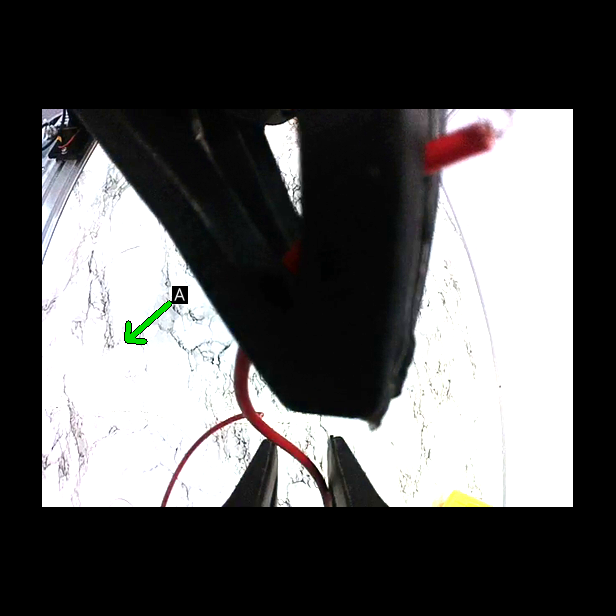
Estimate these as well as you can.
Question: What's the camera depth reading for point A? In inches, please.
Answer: 10.3 inches

